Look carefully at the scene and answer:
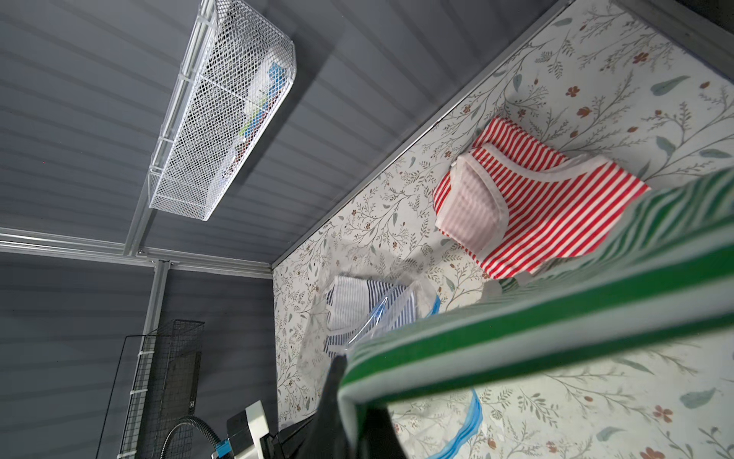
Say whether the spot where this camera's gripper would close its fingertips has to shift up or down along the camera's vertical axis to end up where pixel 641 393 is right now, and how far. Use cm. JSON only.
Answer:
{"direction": "down", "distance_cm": 13.3}

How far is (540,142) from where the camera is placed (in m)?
0.386

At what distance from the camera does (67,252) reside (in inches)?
27.43

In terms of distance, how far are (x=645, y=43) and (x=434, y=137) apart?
1.061 feet

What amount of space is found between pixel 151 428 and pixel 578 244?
1.004m

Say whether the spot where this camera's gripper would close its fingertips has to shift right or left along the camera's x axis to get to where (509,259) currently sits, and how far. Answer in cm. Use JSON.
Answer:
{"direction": "right", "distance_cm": 22.4}

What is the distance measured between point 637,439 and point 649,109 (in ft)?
1.245

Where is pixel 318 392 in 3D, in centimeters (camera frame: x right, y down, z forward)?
(-10.2, 42.6, 70.2)

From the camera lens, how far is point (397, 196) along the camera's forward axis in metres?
0.633

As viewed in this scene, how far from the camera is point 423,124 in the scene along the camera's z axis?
2.087 ft

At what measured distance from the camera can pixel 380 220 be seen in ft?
2.175

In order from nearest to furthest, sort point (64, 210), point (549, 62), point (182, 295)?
point (549, 62), point (64, 210), point (182, 295)

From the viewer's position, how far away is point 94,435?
0.601 metres

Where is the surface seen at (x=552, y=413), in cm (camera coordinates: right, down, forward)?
(26.8, 23.9, 35.0)

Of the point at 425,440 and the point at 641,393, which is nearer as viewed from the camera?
the point at 641,393

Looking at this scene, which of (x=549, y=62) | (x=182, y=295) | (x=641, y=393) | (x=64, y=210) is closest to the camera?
(x=641, y=393)

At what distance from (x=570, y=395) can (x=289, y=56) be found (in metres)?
0.581

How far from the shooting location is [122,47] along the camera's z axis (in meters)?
0.389

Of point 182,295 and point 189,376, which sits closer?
point 189,376

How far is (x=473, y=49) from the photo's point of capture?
0.509m

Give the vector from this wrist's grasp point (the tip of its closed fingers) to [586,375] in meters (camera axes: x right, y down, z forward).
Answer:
(0.300, 0.132, 0.239)

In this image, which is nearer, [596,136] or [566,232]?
[566,232]

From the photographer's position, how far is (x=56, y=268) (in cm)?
68.0

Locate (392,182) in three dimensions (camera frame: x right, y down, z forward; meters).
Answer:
(0.092, -0.101, 0.658)

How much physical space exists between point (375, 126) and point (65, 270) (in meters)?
0.896

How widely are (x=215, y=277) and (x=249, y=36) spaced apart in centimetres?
79.8

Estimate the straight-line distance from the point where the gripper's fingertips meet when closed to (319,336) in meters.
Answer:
0.706
